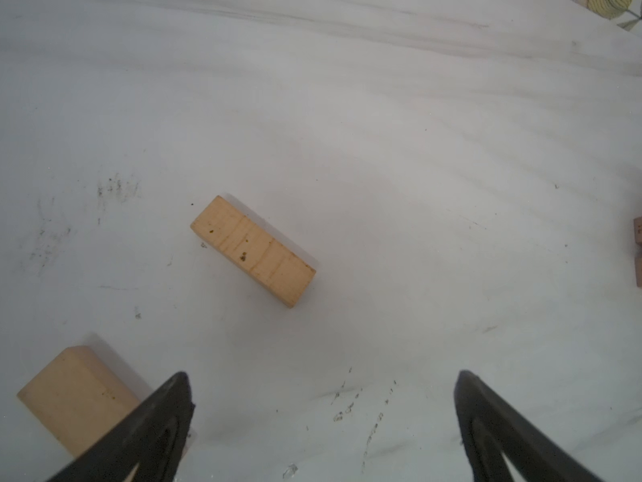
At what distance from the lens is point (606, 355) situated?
7.99 inches

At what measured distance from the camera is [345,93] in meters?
0.22

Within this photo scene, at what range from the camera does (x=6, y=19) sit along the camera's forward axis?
187 millimetres

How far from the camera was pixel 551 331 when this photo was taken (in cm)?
20.0

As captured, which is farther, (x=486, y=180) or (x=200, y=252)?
(x=486, y=180)

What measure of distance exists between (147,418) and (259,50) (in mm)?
241

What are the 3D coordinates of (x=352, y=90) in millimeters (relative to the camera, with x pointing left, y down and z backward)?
(-27, -120, -227)

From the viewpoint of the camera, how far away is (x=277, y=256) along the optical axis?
163 mm

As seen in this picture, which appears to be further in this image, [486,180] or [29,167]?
[486,180]

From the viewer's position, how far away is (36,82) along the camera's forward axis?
17.9 centimetres

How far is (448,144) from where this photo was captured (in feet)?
0.76

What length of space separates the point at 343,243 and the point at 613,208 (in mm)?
264

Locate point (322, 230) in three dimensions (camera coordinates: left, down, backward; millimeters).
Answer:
(-1, -7, -188)

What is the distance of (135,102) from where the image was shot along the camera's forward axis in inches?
7.39

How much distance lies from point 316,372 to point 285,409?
2.5cm

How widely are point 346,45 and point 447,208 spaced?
0.532 feet

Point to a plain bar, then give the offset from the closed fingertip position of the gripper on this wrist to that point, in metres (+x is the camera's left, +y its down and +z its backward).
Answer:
(252,250), offset (0.041, -0.043, -0.066)

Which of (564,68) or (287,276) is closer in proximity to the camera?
(287,276)
